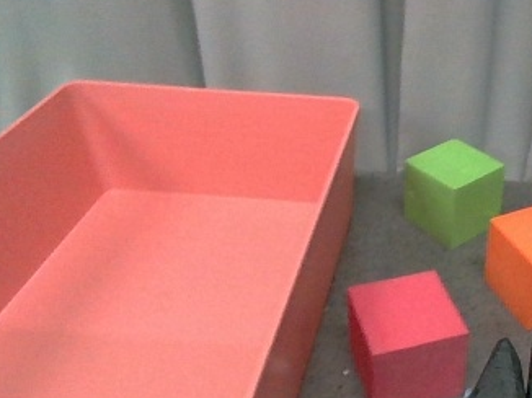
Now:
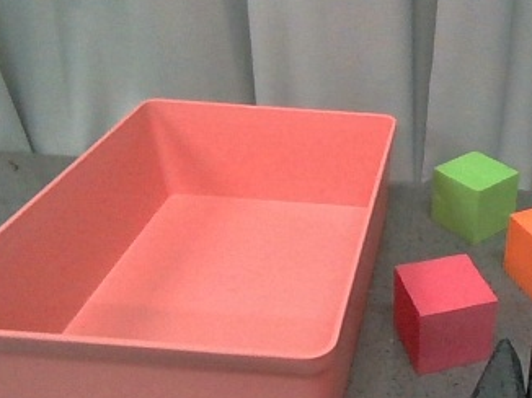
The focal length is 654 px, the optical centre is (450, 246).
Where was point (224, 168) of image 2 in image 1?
[166, 160]
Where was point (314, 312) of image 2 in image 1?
[257, 336]
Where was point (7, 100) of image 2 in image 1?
out of view
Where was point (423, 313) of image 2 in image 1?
[376, 352]
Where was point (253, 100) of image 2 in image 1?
[200, 76]
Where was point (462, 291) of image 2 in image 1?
[425, 322]
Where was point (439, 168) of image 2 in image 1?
[412, 160]
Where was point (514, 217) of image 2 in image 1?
[496, 223]
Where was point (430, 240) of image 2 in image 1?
[401, 244]
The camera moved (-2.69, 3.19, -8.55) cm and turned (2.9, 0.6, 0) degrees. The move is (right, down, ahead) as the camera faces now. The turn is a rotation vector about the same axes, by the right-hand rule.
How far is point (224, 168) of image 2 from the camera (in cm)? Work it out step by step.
Match in image 1: (166, 160)
Lens distortion: small
Without the rotation = (166, 160) rotated by (-2.9, -0.6, 0) degrees = (159, 193)
Disparity in x = 159 - 224 = -65 px
Pixels from centre = 159 - 450 = -291 px
Depth = (focal length * move right - pixels from centre * move ahead) / disparity = (654 * (-2.69) - (-291) * (-8.55)) / (-65) = (-1759.26 - 2488.05) / (-65) = -4247.31 / (-65) = 65.3 cm
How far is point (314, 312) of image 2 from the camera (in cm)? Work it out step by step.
Match in image 1: (257, 336)
Lens distortion: small
Without the rotation = (257, 336) rotated by (-2.9, -0.6, 0) degrees = (248, 370)
Disparity in x = 248 - 314 = -66 px
Pixels from centre = 248 - 450 = -202 px
Depth = (focal length * move right - pixels from centre * move ahead) / disparity = (654 * (-2.69) - (-202) * (-8.55)) / (-66) = (-1759.26 - 1727.1) / (-66) = -3486.36 / (-66) = 52.8 cm
